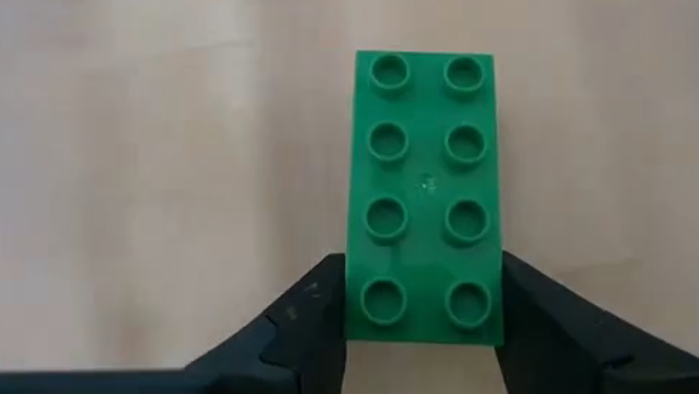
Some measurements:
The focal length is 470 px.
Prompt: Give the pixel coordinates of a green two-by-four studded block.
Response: (426, 195)

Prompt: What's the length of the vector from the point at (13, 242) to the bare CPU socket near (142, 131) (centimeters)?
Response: not visible

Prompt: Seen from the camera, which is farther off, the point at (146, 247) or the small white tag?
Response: no small white tag visible

